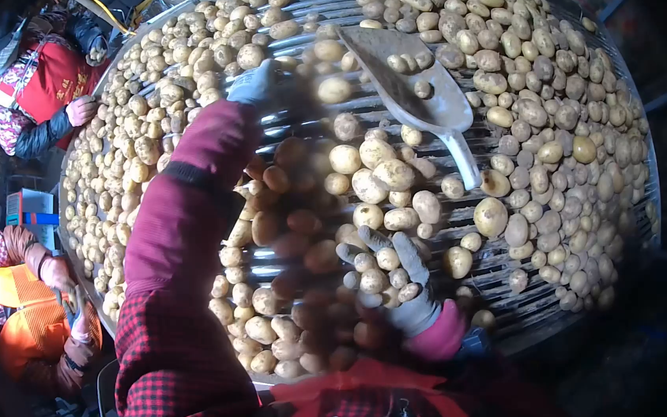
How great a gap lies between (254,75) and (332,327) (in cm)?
41.2

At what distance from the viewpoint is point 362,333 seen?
346 millimetres

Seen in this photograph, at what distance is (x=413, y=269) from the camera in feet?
0.916

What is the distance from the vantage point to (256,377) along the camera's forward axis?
368 mm

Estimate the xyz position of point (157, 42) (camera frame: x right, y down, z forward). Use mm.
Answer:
(-511, -490, 446)

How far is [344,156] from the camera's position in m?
0.353

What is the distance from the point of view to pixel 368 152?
0.346m

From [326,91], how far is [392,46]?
0.531 feet

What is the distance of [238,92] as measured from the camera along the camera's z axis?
0.298 m

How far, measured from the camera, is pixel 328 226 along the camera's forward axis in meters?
0.384

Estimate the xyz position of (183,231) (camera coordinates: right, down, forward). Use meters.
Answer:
(-0.139, 0.022, 0.195)

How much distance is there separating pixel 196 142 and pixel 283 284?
252 millimetres

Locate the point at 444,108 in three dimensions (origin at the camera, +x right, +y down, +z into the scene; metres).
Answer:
(0.193, -0.169, 0.362)

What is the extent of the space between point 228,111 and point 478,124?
400 millimetres

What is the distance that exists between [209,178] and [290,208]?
0.157 m

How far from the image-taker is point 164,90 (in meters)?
0.375

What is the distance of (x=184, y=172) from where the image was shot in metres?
0.223

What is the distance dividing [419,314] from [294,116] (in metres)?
0.371
